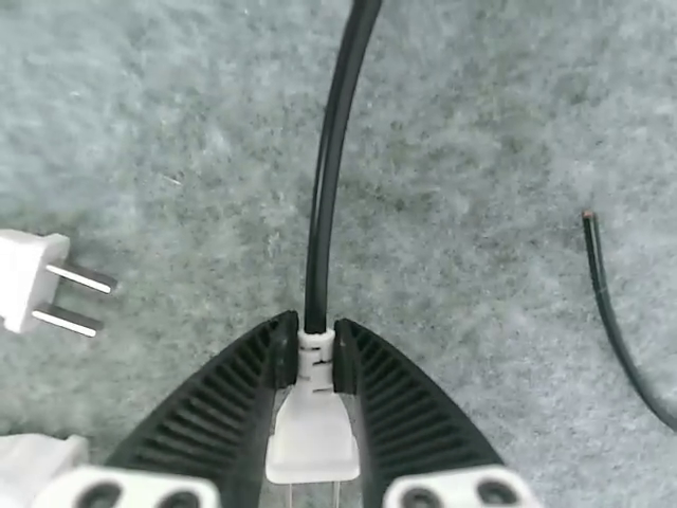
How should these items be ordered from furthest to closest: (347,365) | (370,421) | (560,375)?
(560,375), (347,365), (370,421)

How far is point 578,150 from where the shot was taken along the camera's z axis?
0.138m

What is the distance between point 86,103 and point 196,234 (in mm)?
42

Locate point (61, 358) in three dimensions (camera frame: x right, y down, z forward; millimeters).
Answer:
(-75, 30, 133)

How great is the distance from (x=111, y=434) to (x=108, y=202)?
6.7 centimetres

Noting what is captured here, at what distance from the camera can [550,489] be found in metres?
0.160

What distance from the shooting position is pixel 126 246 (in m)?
0.128

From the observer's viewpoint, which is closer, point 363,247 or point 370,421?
point 370,421

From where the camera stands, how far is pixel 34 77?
11.8 centimetres

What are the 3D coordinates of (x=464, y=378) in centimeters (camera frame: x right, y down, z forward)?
(4.0, 3.9, 14.8)

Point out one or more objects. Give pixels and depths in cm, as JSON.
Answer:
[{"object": "mat", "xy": [476, 126], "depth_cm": 13.2}]

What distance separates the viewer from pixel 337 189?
5.16 inches

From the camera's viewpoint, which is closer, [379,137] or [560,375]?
[379,137]

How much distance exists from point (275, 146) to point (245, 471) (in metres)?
0.079

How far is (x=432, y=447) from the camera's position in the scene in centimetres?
8.7

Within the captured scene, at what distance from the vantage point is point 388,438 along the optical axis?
90 millimetres

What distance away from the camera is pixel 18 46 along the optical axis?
11.6cm

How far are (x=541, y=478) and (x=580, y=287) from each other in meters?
0.065
